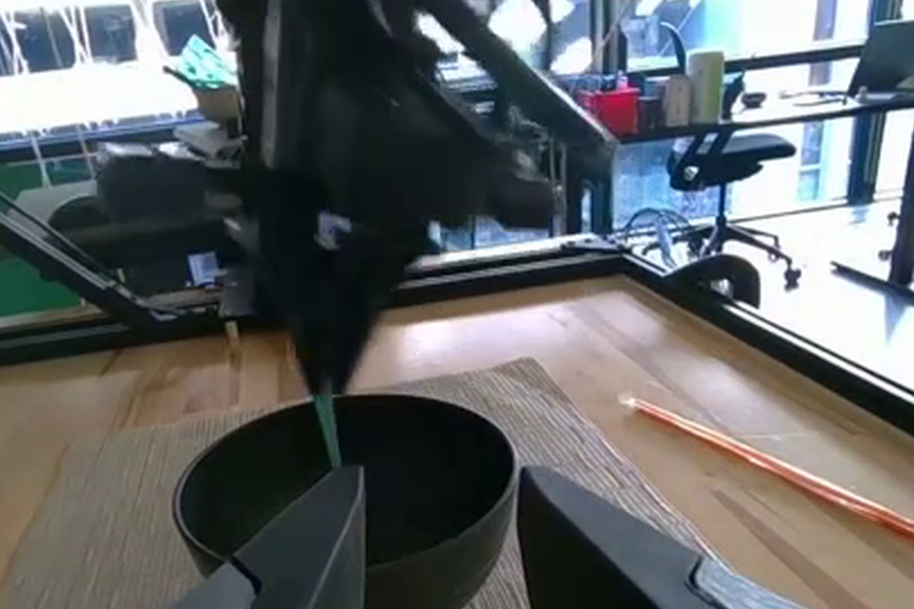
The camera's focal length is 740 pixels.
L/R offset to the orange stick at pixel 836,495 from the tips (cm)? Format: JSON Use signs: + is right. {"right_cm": 23.6}
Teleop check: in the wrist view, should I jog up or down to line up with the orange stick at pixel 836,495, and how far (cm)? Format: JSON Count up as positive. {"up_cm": -14.5}
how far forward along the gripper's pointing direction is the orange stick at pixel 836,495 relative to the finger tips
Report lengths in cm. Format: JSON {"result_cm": 24.8}
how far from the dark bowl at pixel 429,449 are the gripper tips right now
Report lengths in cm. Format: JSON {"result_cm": 26.4}
